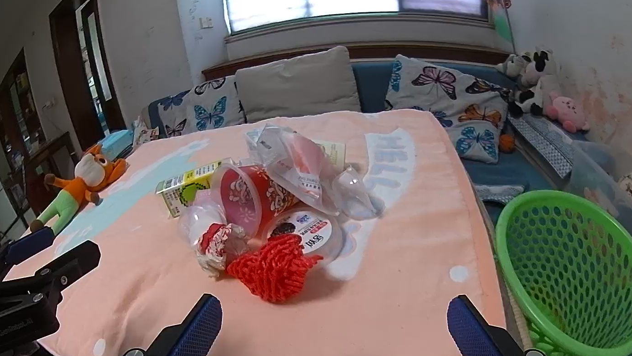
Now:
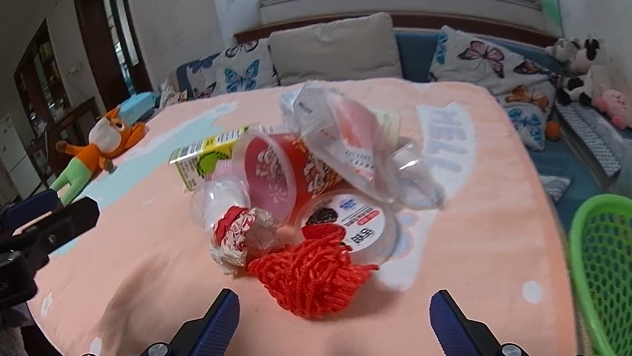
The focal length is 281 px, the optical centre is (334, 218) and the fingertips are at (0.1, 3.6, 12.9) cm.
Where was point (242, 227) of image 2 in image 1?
[222, 237]
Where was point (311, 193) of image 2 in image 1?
[274, 211]
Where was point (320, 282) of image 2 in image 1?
[280, 269]
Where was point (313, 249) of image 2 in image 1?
[274, 246]
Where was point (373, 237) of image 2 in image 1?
[322, 241]
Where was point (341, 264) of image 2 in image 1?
[294, 256]
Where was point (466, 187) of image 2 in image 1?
[402, 198]
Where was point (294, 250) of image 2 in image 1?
[261, 248]
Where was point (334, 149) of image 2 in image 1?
[288, 175]
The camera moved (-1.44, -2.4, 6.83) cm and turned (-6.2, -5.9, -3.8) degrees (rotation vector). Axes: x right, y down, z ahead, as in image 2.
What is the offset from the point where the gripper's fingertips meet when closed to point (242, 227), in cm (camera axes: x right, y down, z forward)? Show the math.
Same point in image 1: (222, 237)
Lens distortion: small
Without the rotation = (222, 237) rotated by (6.2, 5.9, 3.8) degrees = (254, 200)
Parallax in y = 200 − 227 = -27 px
Pixels from centre = 200 − 218 = -18 px
Depth = (focal length × move down − pixels from centre × move ahead) / parallax = (281 × (-2.4) − (-18) × 6.83) / (-27) = (-674.4 − (-122.94)) / (-27) = -551.46 / (-27) = 20.4 cm
Right of the camera ≈ -6.9 cm
Down from the camera ≈ 0.7 cm
Offset = (right, down, depth) − fingertips = (-6.9, 0.7, 20.4) − (0.1, 3.6, 12.9) = (-7.0, -2.9, 7.5) cm
If I closed now, would that point be between the fingertips? no
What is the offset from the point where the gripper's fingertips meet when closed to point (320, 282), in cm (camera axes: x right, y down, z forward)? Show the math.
Same point in image 1: (280, 269)
Lens distortion: small
Without the rotation = (280, 269) rotated by (6.2, 5.9, 3.8) degrees = (308, 235)
Parallax in y = 235 − 282 = -47 px
Pixels from centre = 235 − 218 = 17 px
Depth = (focal length × move down − pixels from centre × move ahead) / parallax = (281 × (-2.4) − 17 × 6.83) / (-47) = (-674.4 − 116.11) / (-47) = -790.51 / (-47) = 16.8 cm
Right of the camera = (x − centre x) × depth / focal length = (320 − 334) × 16.8 / 281 = -0.8 cm
Down from the camera = (y − centre y) × depth / focal length = (282 − 218) × 16.8 / 281 = 3.8 cm
Offset = (right, down, depth) − fingertips = (-0.8, 3.8, 16.8) − (0.1, 3.6, 12.9) = (-0.9, 0.2, 3.9) cm
If I closed now, would that point be between the fingertips? no
